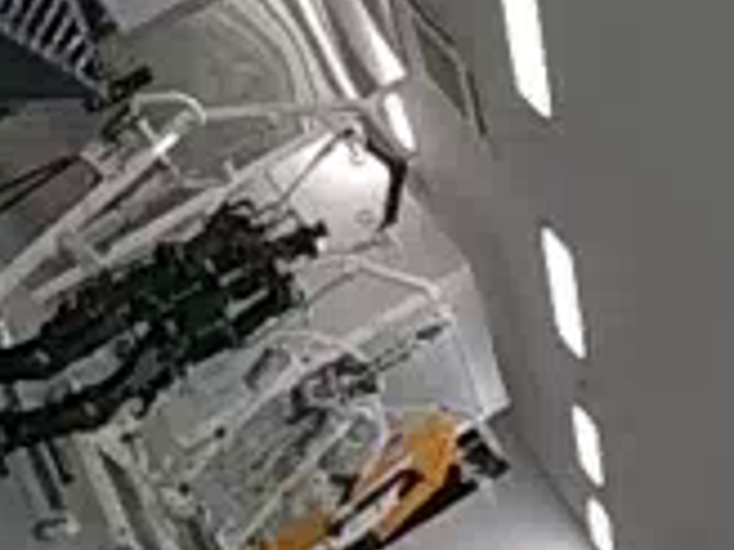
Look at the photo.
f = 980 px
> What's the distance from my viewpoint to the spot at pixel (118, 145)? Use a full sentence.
The camera is separated from the spot at pixel (118, 145) by 3.94 m.
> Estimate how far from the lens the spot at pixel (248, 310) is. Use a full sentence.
From the viewpoint of this photo, the spot at pixel (248, 310) is 3.47 m away.
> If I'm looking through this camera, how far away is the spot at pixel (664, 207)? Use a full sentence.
The estimated depth of the spot at pixel (664, 207) from the camera is 4.16 m.
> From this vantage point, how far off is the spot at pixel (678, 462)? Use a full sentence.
The spot at pixel (678, 462) sits 5.75 m from the camera.
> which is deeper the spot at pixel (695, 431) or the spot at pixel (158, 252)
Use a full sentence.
Of the spot at pixel (695, 431) and the spot at pixel (158, 252), the more distant from the viewpoint is the spot at pixel (695, 431).
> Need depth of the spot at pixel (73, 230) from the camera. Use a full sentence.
Relative to the camera, the spot at pixel (73, 230) sits at a depth of 3.79 m.
